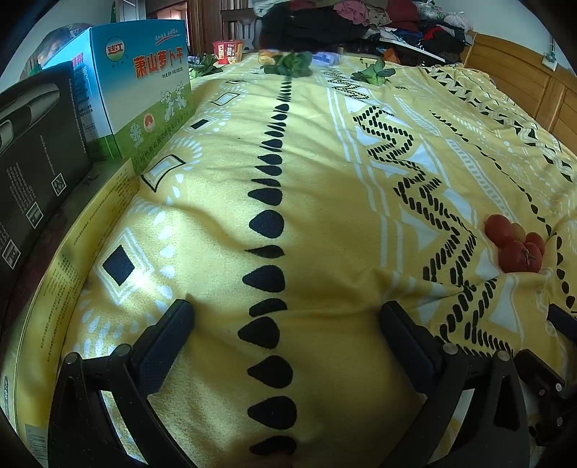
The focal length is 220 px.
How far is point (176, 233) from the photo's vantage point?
0.107 m

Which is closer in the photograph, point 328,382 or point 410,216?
point 328,382

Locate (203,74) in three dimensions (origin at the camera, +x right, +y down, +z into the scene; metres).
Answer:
(-0.257, -0.499, 0.494)

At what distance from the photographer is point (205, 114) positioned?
0.768 ft

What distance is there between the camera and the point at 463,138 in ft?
0.863

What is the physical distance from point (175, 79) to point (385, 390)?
0.332 meters

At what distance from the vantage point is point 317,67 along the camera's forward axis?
0.583 meters

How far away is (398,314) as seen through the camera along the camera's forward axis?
83 millimetres

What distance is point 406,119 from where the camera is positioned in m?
0.269

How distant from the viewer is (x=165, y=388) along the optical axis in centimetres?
6.4

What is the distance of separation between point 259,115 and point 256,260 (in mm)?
204

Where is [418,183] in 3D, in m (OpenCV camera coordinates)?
(0.110, -0.048, 0.161)

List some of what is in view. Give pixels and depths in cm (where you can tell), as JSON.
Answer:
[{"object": "flat yellow box", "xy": [72, 245]}, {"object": "wooden headboard", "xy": [519, 68]}, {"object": "bed cover", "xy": [324, 187], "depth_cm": 14.1}, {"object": "black box", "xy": [39, 143]}, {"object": "red instant-noodle cup", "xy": [228, 51]}]

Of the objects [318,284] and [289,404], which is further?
[318,284]

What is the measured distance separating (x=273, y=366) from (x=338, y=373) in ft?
0.081

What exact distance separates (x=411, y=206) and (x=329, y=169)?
0.068 meters

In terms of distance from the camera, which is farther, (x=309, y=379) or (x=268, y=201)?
(x=268, y=201)

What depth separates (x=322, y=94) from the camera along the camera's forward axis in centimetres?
28.0
